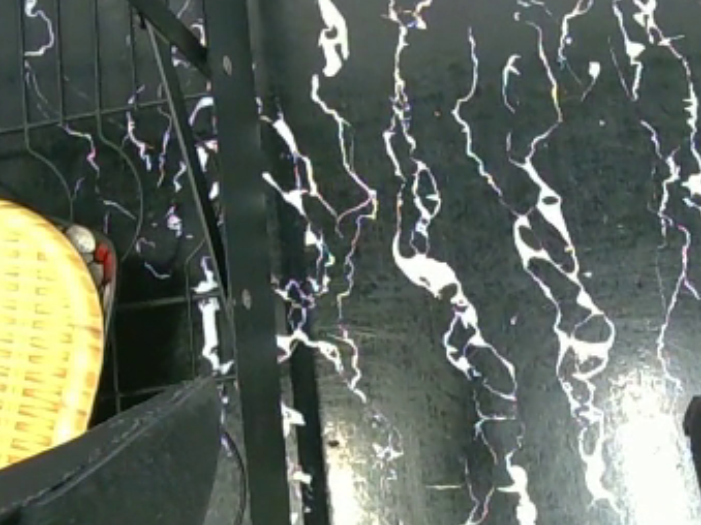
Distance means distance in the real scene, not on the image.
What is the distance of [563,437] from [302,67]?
0.208 metres

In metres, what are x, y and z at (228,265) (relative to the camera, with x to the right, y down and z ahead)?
(-0.043, 0.001, 0.303)

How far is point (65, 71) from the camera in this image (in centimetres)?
40.9

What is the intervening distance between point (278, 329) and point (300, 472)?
6.4cm

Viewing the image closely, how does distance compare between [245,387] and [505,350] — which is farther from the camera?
[505,350]

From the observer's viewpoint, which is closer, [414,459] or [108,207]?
[414,459]

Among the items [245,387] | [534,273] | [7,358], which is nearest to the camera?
[245,387]

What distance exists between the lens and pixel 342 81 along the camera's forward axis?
1.263 ft

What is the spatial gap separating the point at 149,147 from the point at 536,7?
192 mm

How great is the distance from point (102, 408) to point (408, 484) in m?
0.138

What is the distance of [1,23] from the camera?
419mm

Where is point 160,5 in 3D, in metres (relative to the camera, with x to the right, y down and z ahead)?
(-0.063, -0.087, 0.291)

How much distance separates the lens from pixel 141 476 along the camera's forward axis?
0.113 meters

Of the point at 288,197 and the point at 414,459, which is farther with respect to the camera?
the point at 288,197

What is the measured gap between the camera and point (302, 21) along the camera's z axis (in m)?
0.394

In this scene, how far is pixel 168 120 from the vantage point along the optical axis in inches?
15.55

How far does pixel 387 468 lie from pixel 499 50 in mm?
197

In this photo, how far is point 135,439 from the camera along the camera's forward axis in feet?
0.369

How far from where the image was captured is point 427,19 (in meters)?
0.384

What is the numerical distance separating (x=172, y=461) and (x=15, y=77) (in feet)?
1.104

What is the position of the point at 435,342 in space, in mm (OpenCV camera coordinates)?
(38, 35, 355)

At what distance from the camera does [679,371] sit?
33.4cm

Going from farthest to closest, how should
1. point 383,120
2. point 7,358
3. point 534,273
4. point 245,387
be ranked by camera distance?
point 383,120, point 534,273, point 7,358, point 245,387
